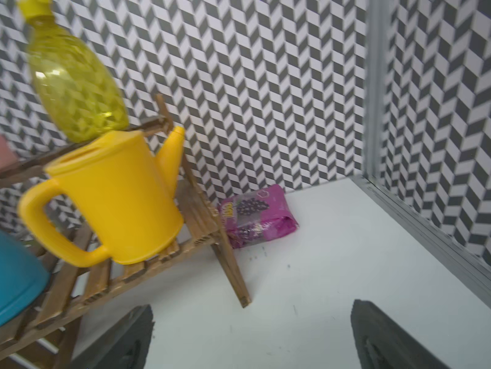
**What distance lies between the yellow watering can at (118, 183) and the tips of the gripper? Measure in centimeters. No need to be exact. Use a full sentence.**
Distance from the claw tips to the yellow watering can at (118, 183) is estimated at 17 cm.

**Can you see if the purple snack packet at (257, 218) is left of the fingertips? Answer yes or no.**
no

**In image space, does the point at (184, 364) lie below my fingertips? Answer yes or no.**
Yes.

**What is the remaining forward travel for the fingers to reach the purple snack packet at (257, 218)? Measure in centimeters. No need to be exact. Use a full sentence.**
Projected onto the approach axis, the distance from the fingertips to the purple snack packet at (257, 218) comes to 29 cm.

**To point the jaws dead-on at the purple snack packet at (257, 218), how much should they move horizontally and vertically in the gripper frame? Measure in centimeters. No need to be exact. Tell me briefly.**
It's 4 cm to the right and 15 cm down.

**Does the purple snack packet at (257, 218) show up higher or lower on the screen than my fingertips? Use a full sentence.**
The purple snack packet at (257, 218) is higher in the image.

